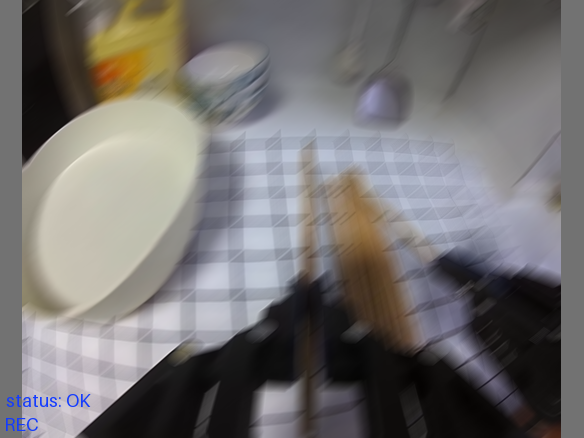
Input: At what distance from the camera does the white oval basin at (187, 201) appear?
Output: 179 millimetres
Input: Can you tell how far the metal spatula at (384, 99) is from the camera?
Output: 350 millimetres
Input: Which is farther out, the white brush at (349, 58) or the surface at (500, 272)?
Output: The white brush at (349, 58)
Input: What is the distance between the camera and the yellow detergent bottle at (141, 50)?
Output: 223 millimetres
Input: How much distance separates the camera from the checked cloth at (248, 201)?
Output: 277 millimetres
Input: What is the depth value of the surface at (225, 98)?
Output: 288 millimetres
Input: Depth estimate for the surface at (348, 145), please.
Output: 329 millimetres
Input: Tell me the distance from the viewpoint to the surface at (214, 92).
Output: 277 millimetres
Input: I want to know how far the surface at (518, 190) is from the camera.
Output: 310 millimetres
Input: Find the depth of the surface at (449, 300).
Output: 230 millimetres
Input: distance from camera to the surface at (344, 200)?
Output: 291 millimetres
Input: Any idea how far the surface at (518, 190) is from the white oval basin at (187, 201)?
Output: 510 millimetres
